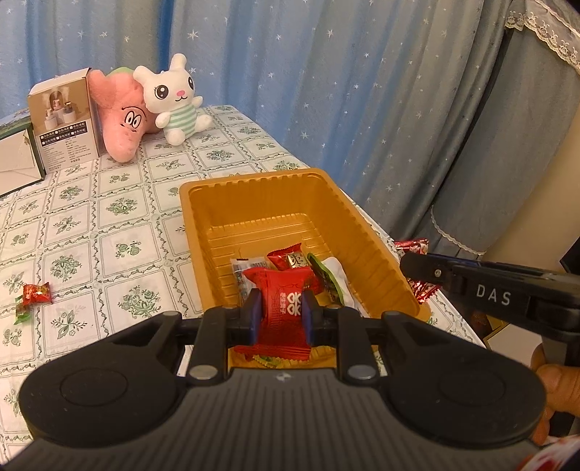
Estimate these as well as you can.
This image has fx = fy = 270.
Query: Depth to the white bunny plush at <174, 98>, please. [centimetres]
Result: 46.4 centimetres
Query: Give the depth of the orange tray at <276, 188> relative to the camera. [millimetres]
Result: 390 millimetres
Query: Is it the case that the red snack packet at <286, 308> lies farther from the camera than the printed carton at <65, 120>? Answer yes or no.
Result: no
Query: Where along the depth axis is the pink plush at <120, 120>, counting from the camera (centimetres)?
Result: 44.4 centimetres
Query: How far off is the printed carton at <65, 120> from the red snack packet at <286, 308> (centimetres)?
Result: 54.7 centimetres
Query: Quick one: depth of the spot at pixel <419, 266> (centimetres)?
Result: 16.9 centimetres
